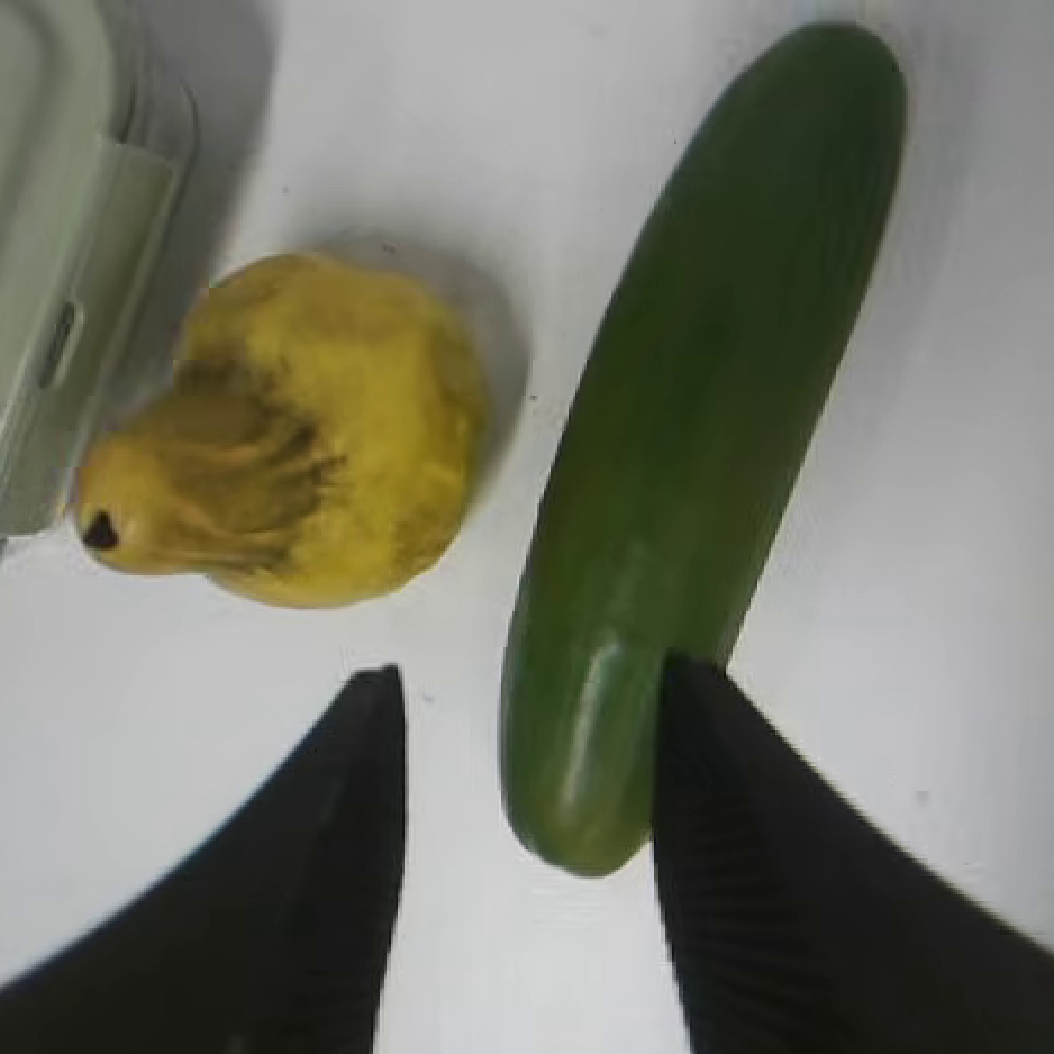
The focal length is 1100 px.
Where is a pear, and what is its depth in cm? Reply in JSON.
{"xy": [288, 434], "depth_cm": 19.9}
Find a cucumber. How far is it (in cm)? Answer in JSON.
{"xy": [691, 430], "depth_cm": 21.0}
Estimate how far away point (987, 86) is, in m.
0.23
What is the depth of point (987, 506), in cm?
23.6
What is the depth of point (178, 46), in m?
0.27
